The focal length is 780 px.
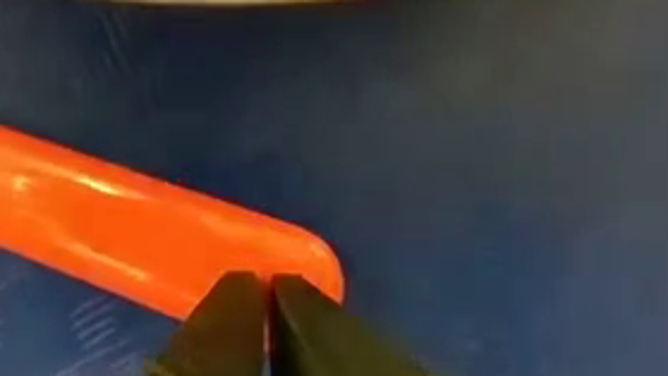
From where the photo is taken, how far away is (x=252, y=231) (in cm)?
11.0

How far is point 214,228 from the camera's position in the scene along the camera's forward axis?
0.108m

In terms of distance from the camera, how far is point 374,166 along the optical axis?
119 millimetres

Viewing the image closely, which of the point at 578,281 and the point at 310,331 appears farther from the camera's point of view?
the point at 578,281

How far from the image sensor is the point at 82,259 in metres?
0.106

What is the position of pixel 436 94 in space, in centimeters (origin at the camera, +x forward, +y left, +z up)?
(12.0, -1.5, 1.4)

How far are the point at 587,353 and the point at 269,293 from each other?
0.057 meters

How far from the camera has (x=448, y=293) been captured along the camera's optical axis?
12.4 cm

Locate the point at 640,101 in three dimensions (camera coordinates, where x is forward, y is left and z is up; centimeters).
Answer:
(12.7, -4.6, 1.3)

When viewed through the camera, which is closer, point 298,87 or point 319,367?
point 319,367

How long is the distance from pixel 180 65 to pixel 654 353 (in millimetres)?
88

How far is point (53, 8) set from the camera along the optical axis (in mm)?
106

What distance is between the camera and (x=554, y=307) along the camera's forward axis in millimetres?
128

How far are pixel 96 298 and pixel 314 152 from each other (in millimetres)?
39

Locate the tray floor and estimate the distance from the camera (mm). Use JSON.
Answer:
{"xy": [590, 149], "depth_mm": 126}

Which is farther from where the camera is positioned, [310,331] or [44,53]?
[44,53]

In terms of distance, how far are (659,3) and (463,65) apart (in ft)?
0.103

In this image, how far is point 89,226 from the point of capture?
105mm
